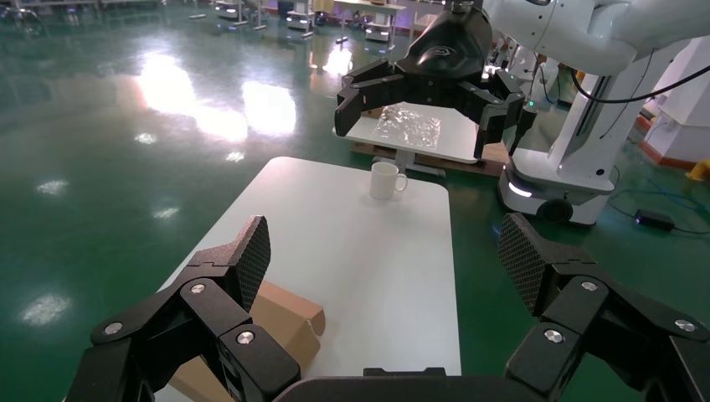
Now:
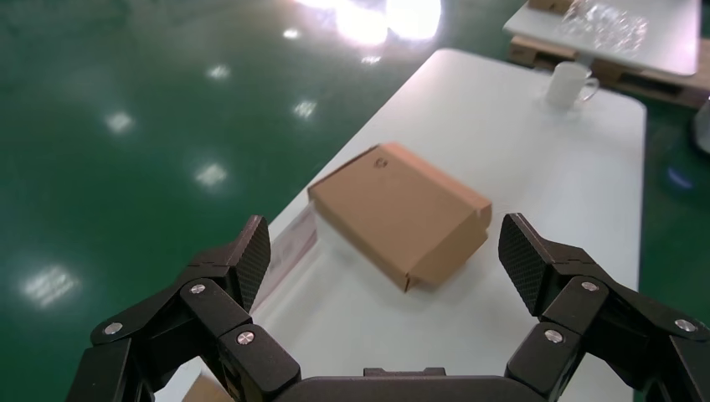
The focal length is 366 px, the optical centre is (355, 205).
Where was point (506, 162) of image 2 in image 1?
[340, 257]
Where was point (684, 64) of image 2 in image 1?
[469, 153]
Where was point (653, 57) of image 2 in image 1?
[447, 149]
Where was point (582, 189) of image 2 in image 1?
[406, 272]
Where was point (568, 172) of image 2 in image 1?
[394, 257]
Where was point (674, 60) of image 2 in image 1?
[462, 151]
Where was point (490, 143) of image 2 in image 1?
[325, 241]
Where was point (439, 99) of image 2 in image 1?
[276, 203]
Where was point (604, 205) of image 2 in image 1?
[425, 284]
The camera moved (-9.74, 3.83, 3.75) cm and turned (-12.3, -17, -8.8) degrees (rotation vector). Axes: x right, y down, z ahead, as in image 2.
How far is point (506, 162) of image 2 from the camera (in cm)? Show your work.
Match in image 1: (340, 257)
Lens distortion: small
Without the rotation = (340, 257) rotated by (12.3, 17, 8.8) degrees = (448, 184)
Parallax in x = 448 - 506 = -58 px
Pixels from centre = 448 - 355 = 93 px
Depth = (focal length × move right - pixels from centre × move ahead) / parallax = (366 × (-9.74) - 93 × 3.75) / (-58) = (-3564.84 - 348.75) / (-58) = -3913.59 / (-58) = 67.5 cm
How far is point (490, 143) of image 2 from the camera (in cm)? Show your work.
Match in image 1: (325, 241)
Lens distortion: small
Without the rotation = (325, 241) rotated by (12.3, 17, 8.8) degrees = (436, 165)
Parallax in x = 436 - 490 = -54 px
Pixels from centre = 436 - 355 = 81 px
Depth = (focal length × move right - pixels from centre × move ahead) / parallax = (366 × (-9.74) - 81 × 3.75) / (-54) = (-3564.84 - 303.75) / (-54) = -3868.59 / (-54) = 71.6 cm
